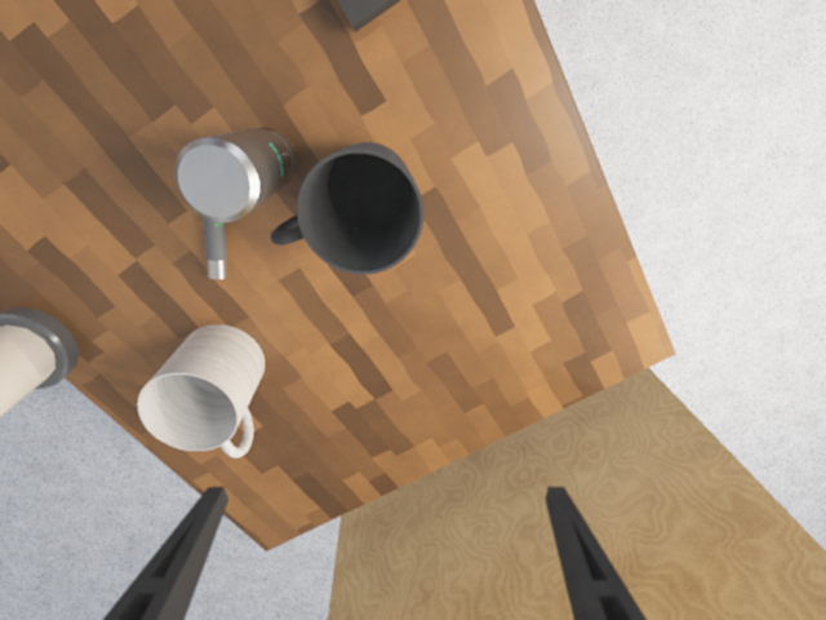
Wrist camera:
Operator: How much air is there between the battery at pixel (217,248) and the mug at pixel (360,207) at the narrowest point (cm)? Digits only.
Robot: 6.7
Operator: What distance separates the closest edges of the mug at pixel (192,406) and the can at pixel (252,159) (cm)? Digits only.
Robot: 15.5
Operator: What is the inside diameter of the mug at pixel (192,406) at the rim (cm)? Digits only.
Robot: 8.6
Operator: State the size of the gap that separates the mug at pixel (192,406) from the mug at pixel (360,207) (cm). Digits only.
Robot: 13.5
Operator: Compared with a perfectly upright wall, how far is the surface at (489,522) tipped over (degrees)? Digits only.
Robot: 0
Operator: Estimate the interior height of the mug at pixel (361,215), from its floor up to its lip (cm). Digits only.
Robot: 10.8
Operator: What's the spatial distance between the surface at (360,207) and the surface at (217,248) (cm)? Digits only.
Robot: 14.1
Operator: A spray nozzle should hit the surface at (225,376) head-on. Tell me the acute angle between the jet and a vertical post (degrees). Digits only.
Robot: 90
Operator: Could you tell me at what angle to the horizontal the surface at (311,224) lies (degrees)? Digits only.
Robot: 88
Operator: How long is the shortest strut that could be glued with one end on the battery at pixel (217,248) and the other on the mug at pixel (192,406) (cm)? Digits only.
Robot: 5.8
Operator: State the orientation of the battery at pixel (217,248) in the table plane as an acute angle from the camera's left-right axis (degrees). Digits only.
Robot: 82
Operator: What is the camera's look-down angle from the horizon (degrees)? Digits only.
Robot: 65
